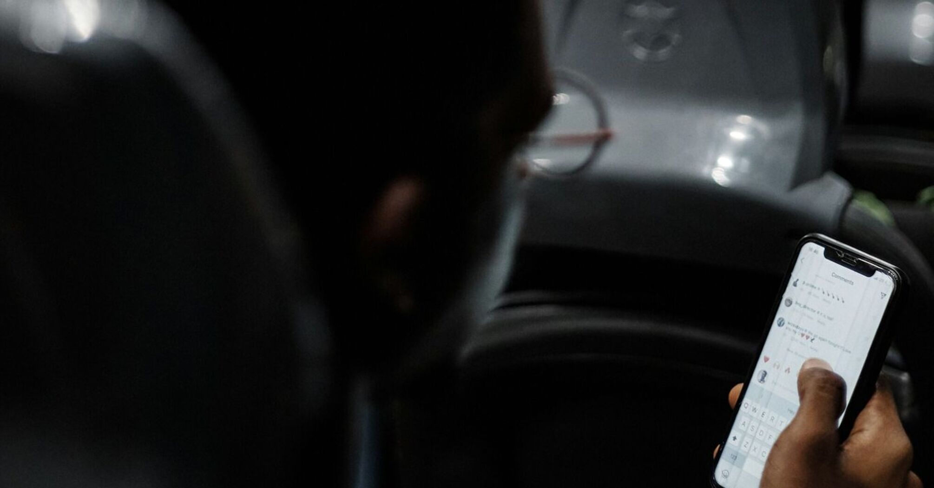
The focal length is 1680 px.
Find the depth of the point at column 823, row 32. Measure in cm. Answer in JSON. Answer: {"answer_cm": 98.4}
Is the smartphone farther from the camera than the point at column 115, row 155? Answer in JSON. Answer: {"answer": true}
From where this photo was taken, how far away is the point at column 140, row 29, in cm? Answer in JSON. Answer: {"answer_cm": 51.4}
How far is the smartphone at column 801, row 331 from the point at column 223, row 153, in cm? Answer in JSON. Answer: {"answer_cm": 39.0}
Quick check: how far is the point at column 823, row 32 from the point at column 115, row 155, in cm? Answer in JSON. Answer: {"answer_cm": 57.3}
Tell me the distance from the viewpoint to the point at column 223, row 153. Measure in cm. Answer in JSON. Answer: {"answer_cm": 52.3}
